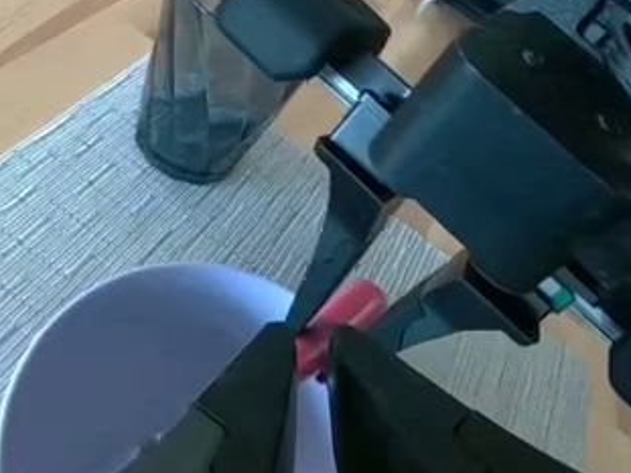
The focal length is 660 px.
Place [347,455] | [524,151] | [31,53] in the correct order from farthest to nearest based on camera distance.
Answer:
[31,53] > [524,151] > [347,455]

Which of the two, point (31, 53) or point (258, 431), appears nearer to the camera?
point (258, 431)

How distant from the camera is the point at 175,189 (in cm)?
38.3

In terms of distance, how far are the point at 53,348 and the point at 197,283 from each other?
66 mm

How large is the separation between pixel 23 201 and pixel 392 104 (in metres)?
0.21

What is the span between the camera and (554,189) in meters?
0.14

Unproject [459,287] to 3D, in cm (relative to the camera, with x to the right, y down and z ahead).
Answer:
(4.3, 1.5, 20.4)

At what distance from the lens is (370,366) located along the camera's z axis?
89 mm

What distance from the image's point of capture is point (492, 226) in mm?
144

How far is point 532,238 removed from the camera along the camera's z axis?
141mm

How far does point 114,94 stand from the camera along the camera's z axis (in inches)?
15.92

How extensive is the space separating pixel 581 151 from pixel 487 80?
0.076 ft

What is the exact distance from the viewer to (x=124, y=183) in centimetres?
36.7

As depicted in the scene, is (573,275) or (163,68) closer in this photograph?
(573,275)

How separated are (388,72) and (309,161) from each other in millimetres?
243

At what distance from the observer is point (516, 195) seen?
13.9cm

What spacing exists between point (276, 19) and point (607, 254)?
0.11 metres

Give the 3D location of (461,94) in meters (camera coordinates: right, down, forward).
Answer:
(0.029, -0.029, 0.136)

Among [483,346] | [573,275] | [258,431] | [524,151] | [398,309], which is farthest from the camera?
[483,346]

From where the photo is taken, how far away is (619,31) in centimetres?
17.2

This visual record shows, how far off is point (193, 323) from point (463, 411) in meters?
0.21

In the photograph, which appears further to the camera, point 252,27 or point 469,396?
point 469,396

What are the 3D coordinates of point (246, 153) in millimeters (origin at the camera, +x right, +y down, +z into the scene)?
(-46, -54, 430)
